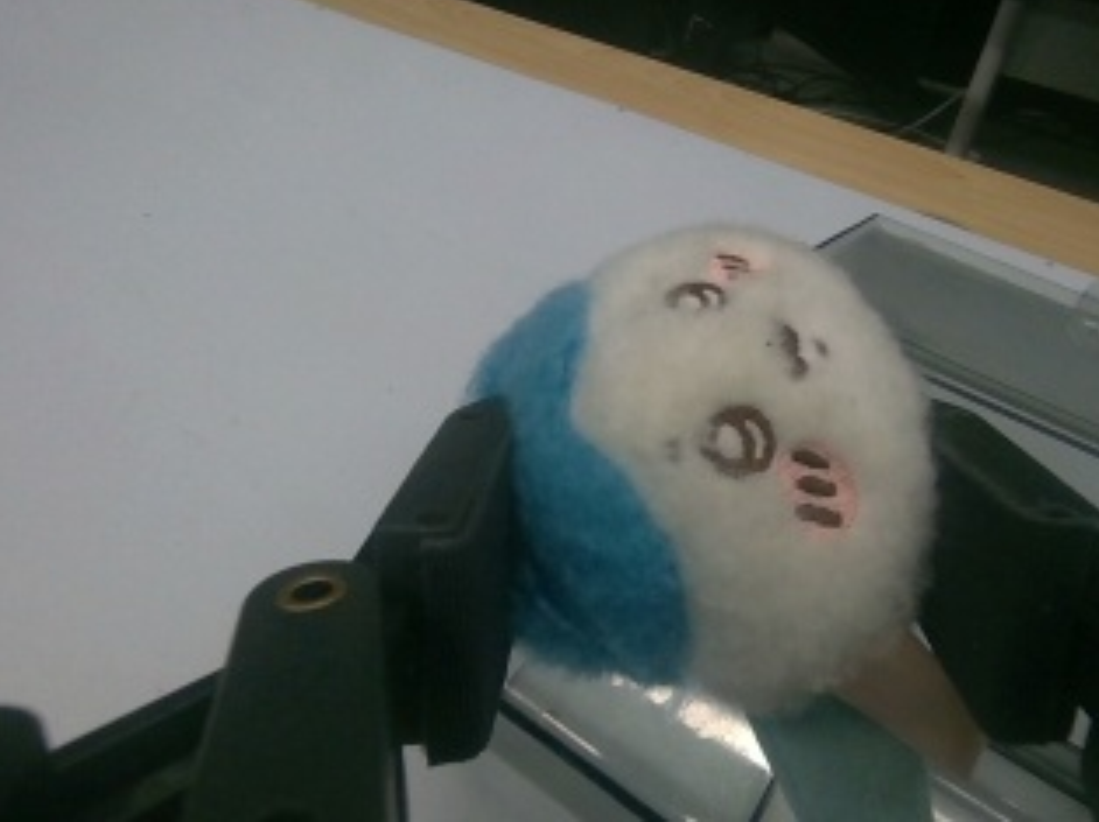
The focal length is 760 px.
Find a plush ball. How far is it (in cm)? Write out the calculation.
Location: (701, 379)
Opposite edges: (521, 509), (927, 433)
Apparent size = √((927 − 521)² + (509 − 433)²) = 413 px
Actual size ≈ 4.0 cm
Distance = focal length × actual size ÷ apparent size = 760 × 4.0 ÷ 413 = 7.4 cm
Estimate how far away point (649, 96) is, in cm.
39.7
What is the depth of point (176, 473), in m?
0.204
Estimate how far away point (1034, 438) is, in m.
0.176
